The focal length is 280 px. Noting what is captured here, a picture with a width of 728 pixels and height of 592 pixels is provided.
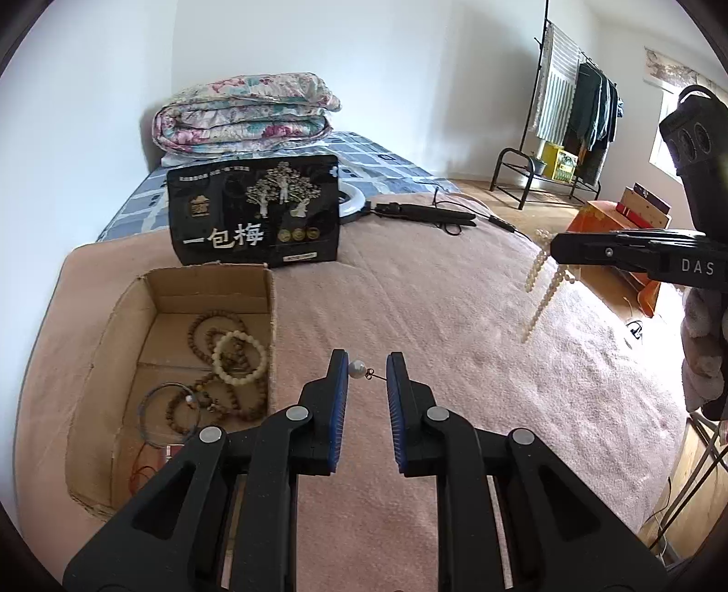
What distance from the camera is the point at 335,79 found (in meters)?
1.223

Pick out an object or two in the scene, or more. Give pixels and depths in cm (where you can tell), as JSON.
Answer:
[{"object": "pearl earring", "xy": [357, 368], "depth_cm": 12.6}, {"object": "thin bangle", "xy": [168, 413]}, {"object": "clothes rack", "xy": [570, 113], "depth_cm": 139.4}, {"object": "black snack bag", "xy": [254, 218], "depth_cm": 34.4}, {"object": "open cardboard box", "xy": [268, 291]}, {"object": "folded quilt", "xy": [245, 113], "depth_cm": 82.0}]

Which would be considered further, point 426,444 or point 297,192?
point 297,192

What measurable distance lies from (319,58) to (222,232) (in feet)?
4.654

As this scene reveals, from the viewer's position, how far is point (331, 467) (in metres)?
0.068

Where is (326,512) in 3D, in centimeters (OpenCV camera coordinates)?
(-2.9, 16.5, 16.7)

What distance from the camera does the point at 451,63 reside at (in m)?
1.329

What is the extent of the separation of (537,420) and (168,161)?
123.4cm

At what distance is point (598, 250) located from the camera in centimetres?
11.8

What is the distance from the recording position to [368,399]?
24.9cm

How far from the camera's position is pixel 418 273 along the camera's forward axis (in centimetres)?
41.0

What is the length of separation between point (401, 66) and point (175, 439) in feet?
6.226

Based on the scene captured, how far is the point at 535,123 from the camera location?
4.622ft

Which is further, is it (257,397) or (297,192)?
(297,192)

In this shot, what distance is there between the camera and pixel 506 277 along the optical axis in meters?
0.430

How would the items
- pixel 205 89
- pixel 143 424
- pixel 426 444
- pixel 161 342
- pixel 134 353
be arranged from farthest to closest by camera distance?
pixel 205 89 > pixel 161 342 > pixel 134 353 > pixel 143 424 > pixel 426 444

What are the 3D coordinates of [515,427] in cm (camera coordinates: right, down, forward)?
(15.2, 13.3, 23.2)

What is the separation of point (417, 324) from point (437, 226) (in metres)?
0.283
